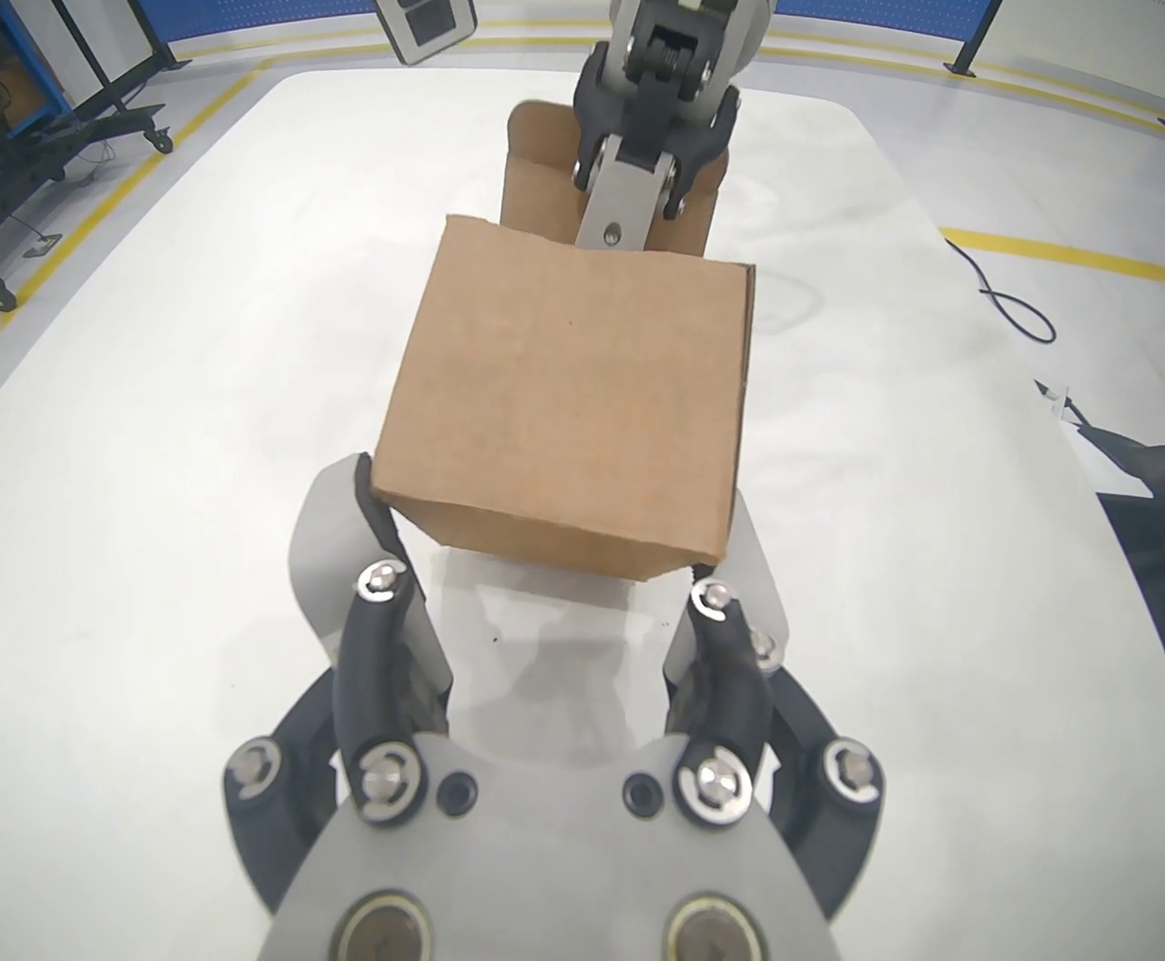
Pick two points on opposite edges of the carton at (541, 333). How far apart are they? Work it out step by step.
True size ≈ 8.1 cm
Edge pixels: (419, 308), (745, 375)
Size in the image = √((745 − 419)² + (375 − 308)²) = 333 px
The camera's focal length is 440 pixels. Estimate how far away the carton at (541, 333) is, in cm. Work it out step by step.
Distance = focal length × true size ÷ size in the image = 440 × 8.1 ÷ 333 = 10.7 cm
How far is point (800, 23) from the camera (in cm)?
203.4
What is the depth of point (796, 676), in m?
0.156
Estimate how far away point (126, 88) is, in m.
2.040
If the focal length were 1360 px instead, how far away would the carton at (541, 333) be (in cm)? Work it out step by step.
Distance = focal length × true size ÷ size in the image = 1360 × 8.1 ÷ 333 = 33.1 cm
